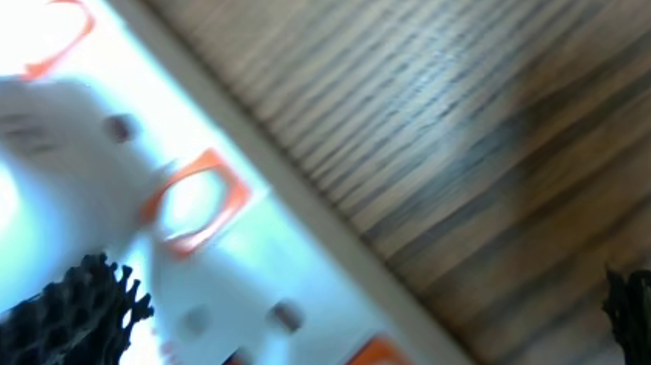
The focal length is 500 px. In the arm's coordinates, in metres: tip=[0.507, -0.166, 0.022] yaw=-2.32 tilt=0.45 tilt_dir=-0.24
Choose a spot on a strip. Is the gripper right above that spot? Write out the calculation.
Strip: at (63, 129)
Going straight down, the gripper lands at: (406, 251)
Gap right in the image: about -0.063 m
Gap up in the image: about 0.031 m
Image right, in the arm's axes = (cos(yaw), sin(yaw)) = (cos(-2.32), sin(-2.32)) = (-0.681, -0.732)
Image up, in the arm's axes = (-sin(yaw), cos(yaw)) = (0.732, -0.681)
Move = gap right * image right + gap up * image up = -0.063 * (-0.681, -0.732) + 0.031 * (0.732, -0.681) = (0.066, 0.025) m
Goal = tip + move = (0.507, -0.166) + (0.066, 0.025) = (0.573, -0.141) m
Distance to move = sqrt(0.066^2 + 0.025^2) = 0.071 m
Lined up (within 0.02 m)? 0.071 >= 0.02, so no
